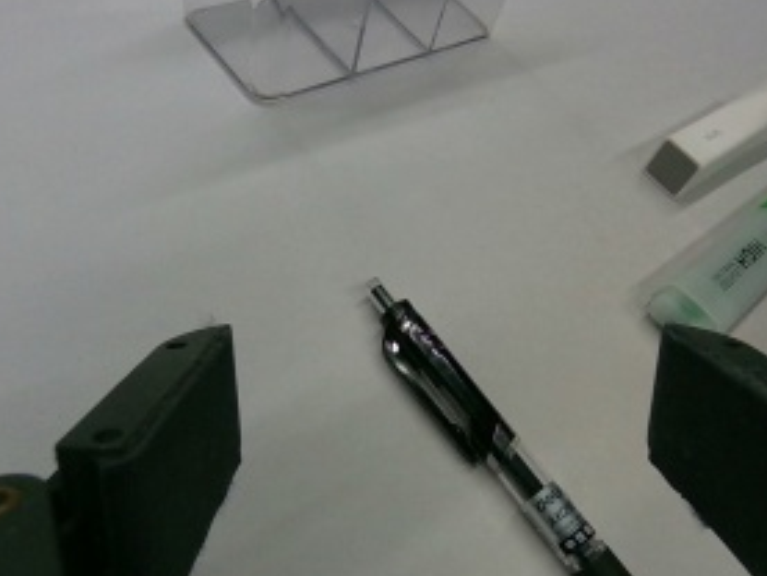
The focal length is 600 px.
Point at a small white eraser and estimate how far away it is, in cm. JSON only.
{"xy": [754, 117], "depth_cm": 25.3}
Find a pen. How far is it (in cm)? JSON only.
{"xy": [416, 353], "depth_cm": 17.1}
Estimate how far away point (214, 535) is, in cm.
14.0
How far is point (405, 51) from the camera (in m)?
0.25
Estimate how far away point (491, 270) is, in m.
0.20
